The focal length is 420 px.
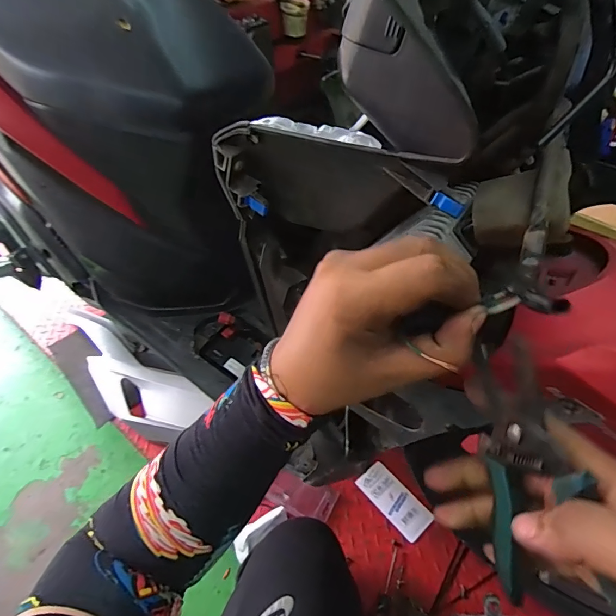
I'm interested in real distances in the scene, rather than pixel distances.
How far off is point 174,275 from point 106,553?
58.6 centimetres

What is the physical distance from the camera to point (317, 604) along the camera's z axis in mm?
546

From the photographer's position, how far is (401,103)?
0.762 ft

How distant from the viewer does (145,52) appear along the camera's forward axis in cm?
57.4

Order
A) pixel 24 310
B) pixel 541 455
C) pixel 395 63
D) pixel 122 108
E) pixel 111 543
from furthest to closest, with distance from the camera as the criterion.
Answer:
pixel 24 310, pixel 122 108, pixel 111 543, pixel 395 63, pixel 541 455

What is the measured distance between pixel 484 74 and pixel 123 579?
1.381ft

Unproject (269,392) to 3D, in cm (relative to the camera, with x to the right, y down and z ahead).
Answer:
(-2.4, 5.2, 26.0)

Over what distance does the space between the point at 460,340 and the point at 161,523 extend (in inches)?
9.76

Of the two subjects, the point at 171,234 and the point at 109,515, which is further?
the point at 171,234

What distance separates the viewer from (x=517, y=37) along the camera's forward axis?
0.847ft

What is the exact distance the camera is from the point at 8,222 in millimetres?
764

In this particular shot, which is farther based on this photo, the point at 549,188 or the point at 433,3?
the point at 549,188

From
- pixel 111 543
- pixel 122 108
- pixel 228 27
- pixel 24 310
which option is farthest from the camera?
pixel 24 310

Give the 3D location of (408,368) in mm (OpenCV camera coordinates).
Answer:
(52, 31, 219)

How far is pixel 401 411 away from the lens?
430mm

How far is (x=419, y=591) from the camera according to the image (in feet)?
2.371

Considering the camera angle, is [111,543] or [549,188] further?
[111,543]

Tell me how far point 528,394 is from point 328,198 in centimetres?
17.1

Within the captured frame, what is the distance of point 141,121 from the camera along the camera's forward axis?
651 millimetres

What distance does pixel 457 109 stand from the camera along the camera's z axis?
0.209m

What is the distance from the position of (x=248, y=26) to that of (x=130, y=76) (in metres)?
1.533

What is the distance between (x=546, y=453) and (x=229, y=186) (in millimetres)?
245

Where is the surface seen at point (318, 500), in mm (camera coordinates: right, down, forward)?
(21, 378, 833)
